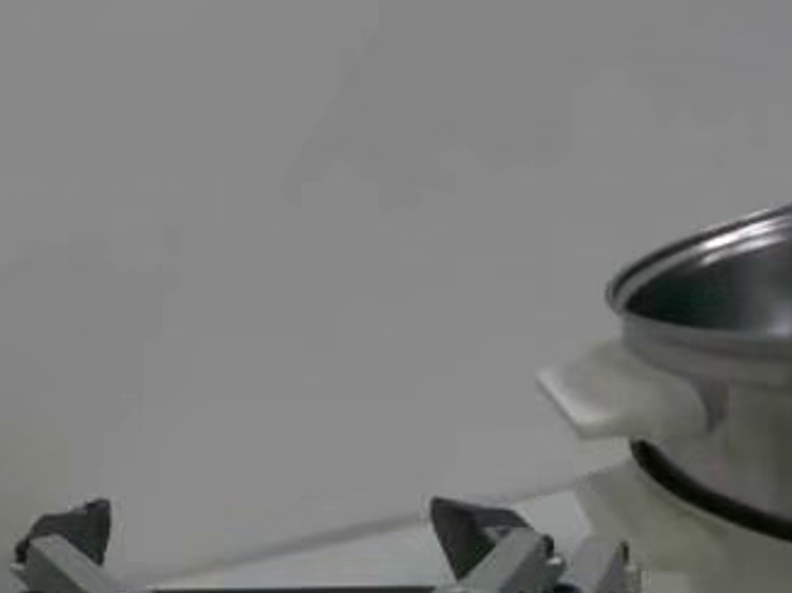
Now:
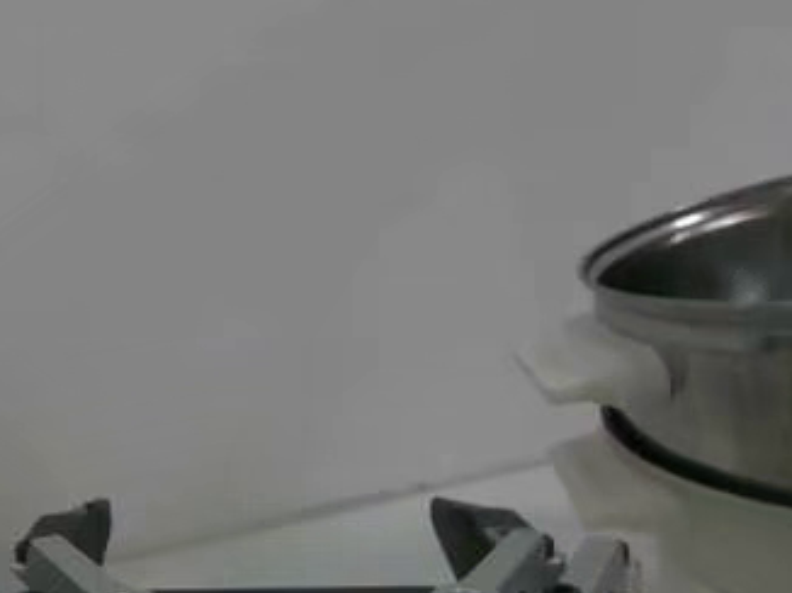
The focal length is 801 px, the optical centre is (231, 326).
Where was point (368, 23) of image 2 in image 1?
[381, 38]
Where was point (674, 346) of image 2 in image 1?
[710, 379]
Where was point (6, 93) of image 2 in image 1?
[13, 111]
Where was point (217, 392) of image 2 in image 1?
[227, 415]
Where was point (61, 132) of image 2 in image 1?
[69, 150]
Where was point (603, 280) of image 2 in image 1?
[632, 306]
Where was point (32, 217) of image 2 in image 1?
[39, 236]
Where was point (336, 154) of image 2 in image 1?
[349, 172]
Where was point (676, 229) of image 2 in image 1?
[705, 251]
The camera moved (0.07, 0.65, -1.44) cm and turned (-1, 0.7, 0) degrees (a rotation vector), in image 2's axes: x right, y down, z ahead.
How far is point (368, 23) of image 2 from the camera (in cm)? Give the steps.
Same point in image 1: (381, 38)
Lens distortion: small
With the camera's turn undone = (381, 38) rotated by (1, -0.7, 0) degrees = (372, 23)
Disparity in x = 372 - 368 = 4 px, too small to triangulate
Estimated depth ≈ 63.5 cm
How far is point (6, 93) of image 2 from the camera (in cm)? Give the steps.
Same point in image 1: (13, 111)
Lens distortion: small
With the camera's turn undone = (13, 111) rotated by (1, -0.7, 0) degrees = (1, 95)
Disparity in x = 1 - 6 = -5 px, too small to triangulate
Estimated depth ≈ 66.5 cm
